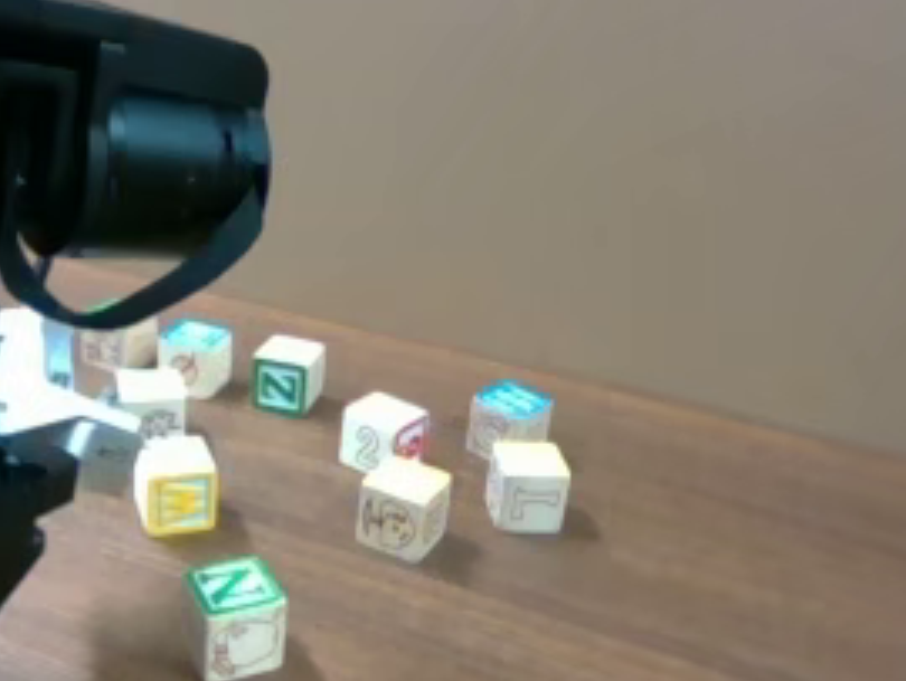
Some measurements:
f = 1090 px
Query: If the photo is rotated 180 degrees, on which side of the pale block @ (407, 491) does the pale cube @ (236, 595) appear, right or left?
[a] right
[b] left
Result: [a] right
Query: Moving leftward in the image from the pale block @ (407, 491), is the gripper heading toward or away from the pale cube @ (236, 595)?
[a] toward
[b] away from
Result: [a] toward
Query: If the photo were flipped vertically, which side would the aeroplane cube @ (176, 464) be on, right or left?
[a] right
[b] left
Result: [b] left
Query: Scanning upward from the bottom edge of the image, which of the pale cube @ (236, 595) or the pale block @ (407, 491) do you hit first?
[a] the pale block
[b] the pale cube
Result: [b] the pale cube
